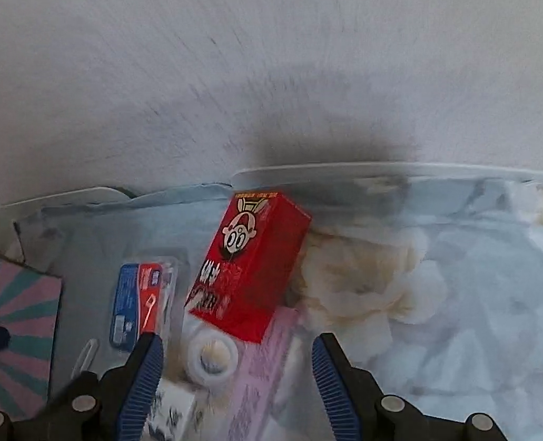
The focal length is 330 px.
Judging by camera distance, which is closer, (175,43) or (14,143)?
(175,43)

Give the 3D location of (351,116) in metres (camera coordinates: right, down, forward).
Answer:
(0.040, -0.051, 0.151)

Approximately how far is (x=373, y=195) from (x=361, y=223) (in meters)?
0.019

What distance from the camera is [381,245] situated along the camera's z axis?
0.188 metres

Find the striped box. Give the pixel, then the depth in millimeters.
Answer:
[9,320], 202 millimeters

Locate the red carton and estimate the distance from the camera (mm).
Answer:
(252, 267), 171 mm

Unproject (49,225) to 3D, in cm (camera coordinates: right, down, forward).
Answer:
(-24.6, 0.0, 30.2)

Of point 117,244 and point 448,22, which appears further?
point 117,244

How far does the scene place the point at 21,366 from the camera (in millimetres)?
200

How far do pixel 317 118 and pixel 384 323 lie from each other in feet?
0.384

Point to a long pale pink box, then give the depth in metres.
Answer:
(254,404), 0.171 metres

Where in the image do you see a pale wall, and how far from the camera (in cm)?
[236,30], 11.1 cm

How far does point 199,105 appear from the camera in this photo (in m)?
0.154

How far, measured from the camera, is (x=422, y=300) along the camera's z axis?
0.170 m

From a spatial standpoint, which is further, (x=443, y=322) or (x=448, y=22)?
(x=443, y=322)

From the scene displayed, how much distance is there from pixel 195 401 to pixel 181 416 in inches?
0.55

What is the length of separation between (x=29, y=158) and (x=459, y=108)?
0.952 ft

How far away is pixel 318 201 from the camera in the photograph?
20.7 cm

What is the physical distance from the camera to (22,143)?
0.183 meters

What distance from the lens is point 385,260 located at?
18.4cm

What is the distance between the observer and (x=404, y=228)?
0.615 ft
